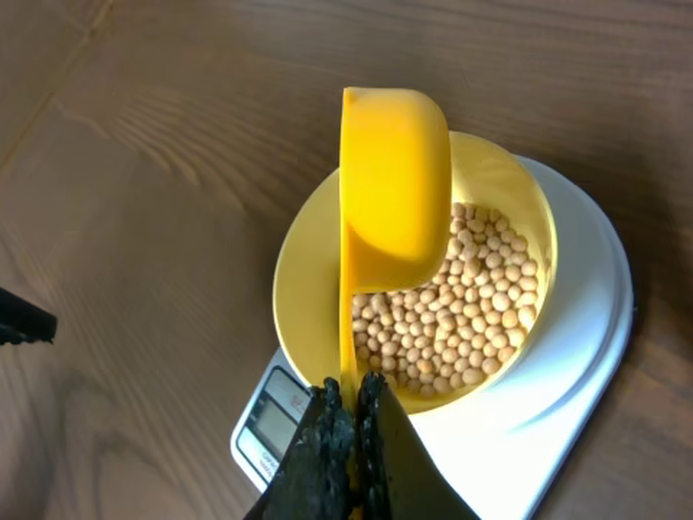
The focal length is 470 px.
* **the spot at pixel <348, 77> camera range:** 15 inches
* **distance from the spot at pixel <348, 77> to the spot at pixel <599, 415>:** 12 inches
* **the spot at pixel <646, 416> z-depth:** 8 inches
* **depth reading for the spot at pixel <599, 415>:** 8 inches
